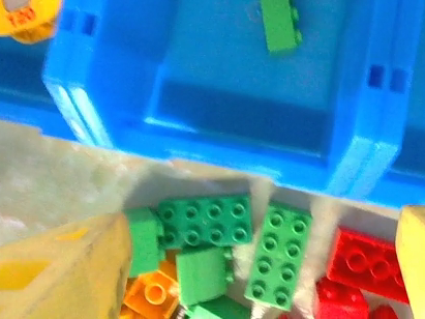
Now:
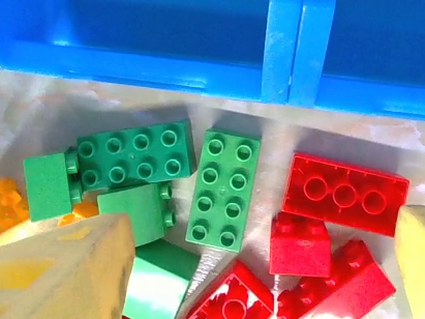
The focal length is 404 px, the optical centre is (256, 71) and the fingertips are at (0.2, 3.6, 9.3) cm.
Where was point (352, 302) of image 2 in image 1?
out of view
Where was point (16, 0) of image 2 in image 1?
[129, 93]
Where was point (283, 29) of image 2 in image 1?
[356, 155]
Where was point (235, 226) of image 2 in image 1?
[288, 288]
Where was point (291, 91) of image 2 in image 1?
[350, 190]
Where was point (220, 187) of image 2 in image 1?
[277, 255]
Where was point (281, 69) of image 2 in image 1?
[347, 177]
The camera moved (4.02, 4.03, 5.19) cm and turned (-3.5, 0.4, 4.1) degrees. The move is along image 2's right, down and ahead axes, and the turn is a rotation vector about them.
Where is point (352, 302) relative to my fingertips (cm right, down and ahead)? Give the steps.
Match in image 1: out of view, so can't triangulate
Estimated depth ≈ 20.6 cm
Right of the camera = (x − centre x) × depth ÷ focal length = (352 − 256) × 20.6 ÷ 404 = 4.9 cm
Down from the camera = (y − centre y) × depth ÷ focal length = (302 − 71) × 20.6 ÷ 404 = 11.8 cm
Offset = (right, down, depth) − fingertips = (4.9, 11.8, 20.6) − (0.2, 3.6, 9.3) = (4.7, 8.2, 11.3) cm
Would the fingertips close on that exact spot? no
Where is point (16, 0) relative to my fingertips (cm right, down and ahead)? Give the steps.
Match in image 1: (129, 93)
Lens distortion: small
With the camera's turn undone = (129, 93) rotated by (3.5, -0.4, -4.1) degrees = (127, 77)
Disparity in x = 127 − 16 = 111 px
Pixels from centre = 127 − 256 = -129 px
Depth = (focal length × move right − pixels from centre × move ahead) ÷ disparity = (404 × 4.02 − (-129) × 5.19) ÷ 111 = (1624.08 − (-669.51)) ÷ 111 = 2293.59 ÷ 111 = 20.7 cm
Right of the camera ≈ -12.5 cm
Down from the camera ≈ -3.6 cm
Offset = (right, down, depth) − fingertips = (-12.5, -3.6, 20.7) − (0.2, 3.6, 9.3) = (-12.7, -7.2, 11.4) cm
Would the fingertips close on that exact spot? no
